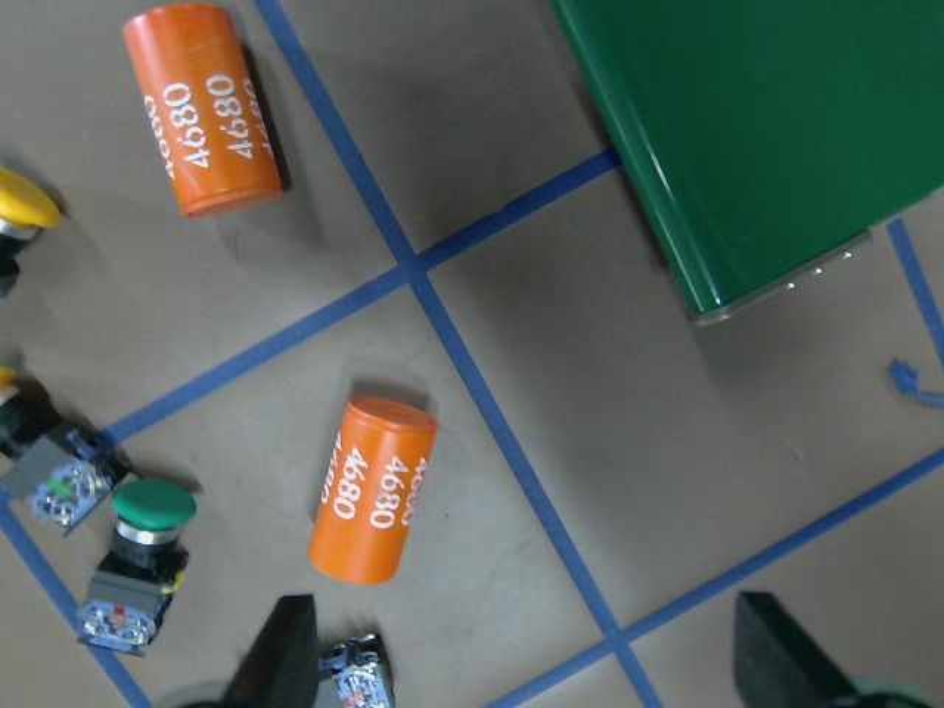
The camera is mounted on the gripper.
**Question:** Would cropping away the right half of this picture keep the yellow-capped button at (27, 205) in view?
**Answer:** Yes

**Question:** Rotate this picture by 180°. Which side is the orange cylinder at (201, 102) on relative to the yellow-capped button at (27, 205), right or left?
**Answer:** Left

**Question:** Suppose the picture were reflected as in a mirror. Where would the orange cylinder at (201, 102) sit relative to the gripper, right or left?
**Answer:** Right

